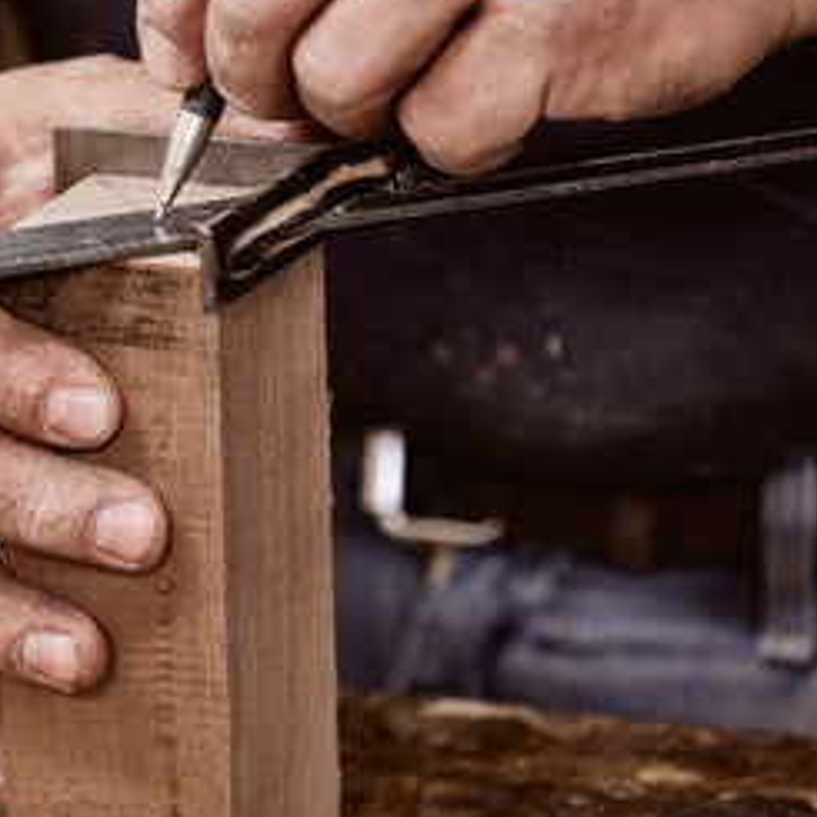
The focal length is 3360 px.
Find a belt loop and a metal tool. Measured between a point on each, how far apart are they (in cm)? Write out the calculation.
Belt loop: pixel (791, 565), depth ≈ 87.2 cm
Metal tool: pixel (198, 225), depth ≈ 69.5 cm
Difference in the image plane ≈ 17.7 cm
Depth difference = 87.2 - 69.5 = 17.7 cm
Total distance = √(difference in the image plane² + depth difference²) = √(17.7² + 17.7²) = 25.0 cm
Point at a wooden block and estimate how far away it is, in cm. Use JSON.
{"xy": [195, 621], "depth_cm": 71.9}
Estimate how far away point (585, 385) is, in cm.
85.3
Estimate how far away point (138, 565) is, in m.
0.708
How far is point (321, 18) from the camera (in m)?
0.687
